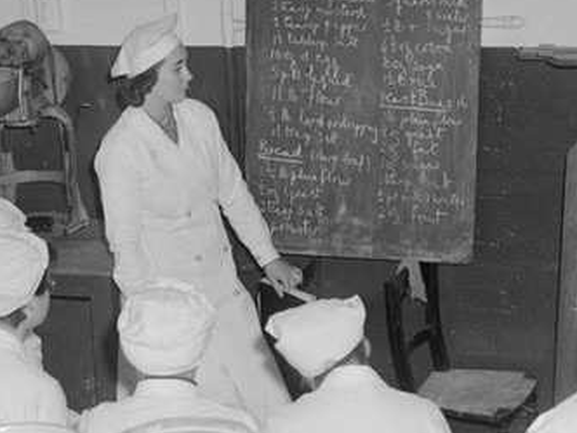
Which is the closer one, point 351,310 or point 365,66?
point 351,310

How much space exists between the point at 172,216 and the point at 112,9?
115cm

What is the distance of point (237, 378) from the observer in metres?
5.18

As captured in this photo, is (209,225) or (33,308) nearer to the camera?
(33,308)

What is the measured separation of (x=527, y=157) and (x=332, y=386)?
2.39 m

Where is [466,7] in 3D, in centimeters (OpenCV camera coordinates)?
(62, -73, 541)

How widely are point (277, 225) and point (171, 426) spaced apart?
3.04 m

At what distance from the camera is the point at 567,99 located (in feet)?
17.8

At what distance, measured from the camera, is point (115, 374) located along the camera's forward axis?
5.49 metres

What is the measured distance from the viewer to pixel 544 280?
222 inches

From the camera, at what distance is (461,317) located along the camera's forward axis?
5774 millimetres

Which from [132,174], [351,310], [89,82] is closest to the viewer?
[351,310]

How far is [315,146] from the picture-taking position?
569 cm

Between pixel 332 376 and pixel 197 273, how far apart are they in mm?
1843

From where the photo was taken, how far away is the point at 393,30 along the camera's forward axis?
550 cm

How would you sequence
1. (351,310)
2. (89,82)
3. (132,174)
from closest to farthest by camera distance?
(351,310), (132,174), (89,82)

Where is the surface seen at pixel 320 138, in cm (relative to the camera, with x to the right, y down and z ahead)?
(12, -29, 567)

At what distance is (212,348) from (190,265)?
0.29 meters

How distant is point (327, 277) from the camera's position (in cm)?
590

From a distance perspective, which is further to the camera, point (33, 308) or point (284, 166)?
point (284, 166)

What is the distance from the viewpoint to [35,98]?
5.72 meters

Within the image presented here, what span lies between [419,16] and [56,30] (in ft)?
4.76

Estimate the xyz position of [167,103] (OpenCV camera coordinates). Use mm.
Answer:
(-395, -370, 5023)
